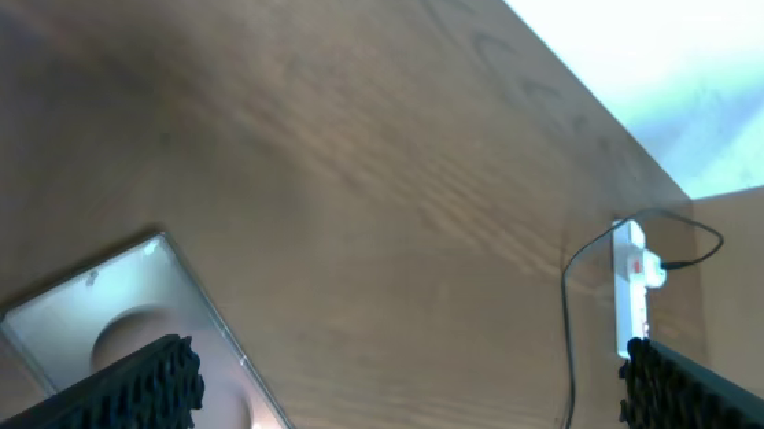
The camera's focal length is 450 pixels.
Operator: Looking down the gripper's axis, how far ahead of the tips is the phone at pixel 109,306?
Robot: 110 millimetres
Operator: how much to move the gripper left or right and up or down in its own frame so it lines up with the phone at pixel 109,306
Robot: Left 160 millimetres / down 75 millimetres
